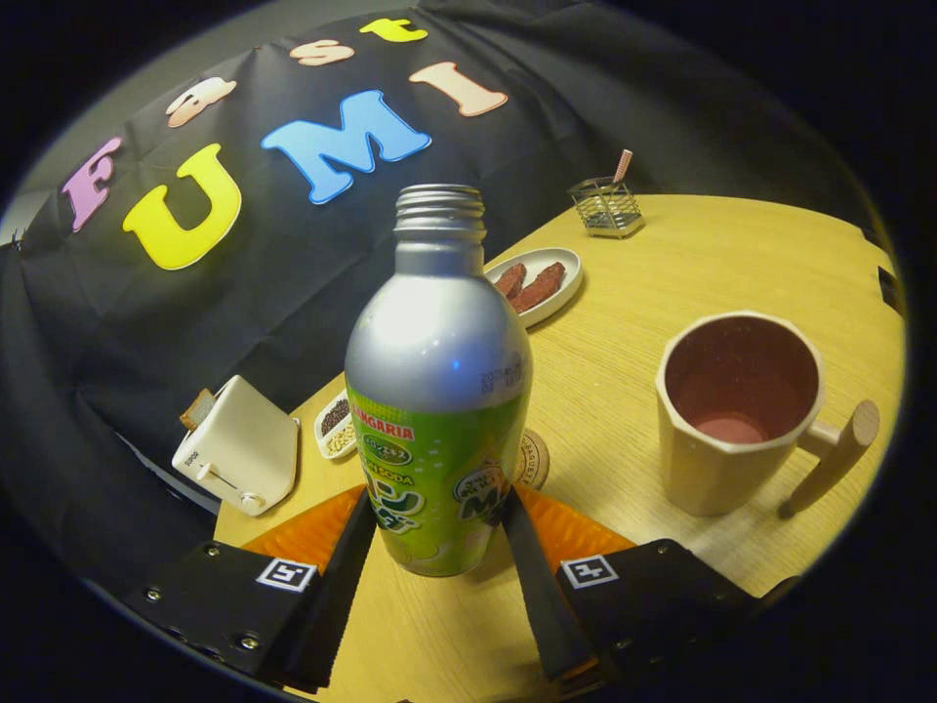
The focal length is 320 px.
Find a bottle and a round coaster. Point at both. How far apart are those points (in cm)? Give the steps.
Bottle: at (438, 391), depth: about 8.3 cm
Round coaster: at (533, 459), depth: about 22.6 cm
Gap across the image: about 10.3 cm
Depth gap = 22.6 - 8.3 = 14.3 cm
Straight-line distance = sqrt(gap across the image^2 + depth gap^2) = sqrt(10.3^2 + 14.3^2) = 17.6 cm
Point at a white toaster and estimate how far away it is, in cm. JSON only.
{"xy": [240, 443], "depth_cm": 32.8}
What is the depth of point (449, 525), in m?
0.109
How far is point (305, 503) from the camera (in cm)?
33.7
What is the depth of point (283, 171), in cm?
51.5
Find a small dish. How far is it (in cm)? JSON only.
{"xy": [338, 429], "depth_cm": 41.4}
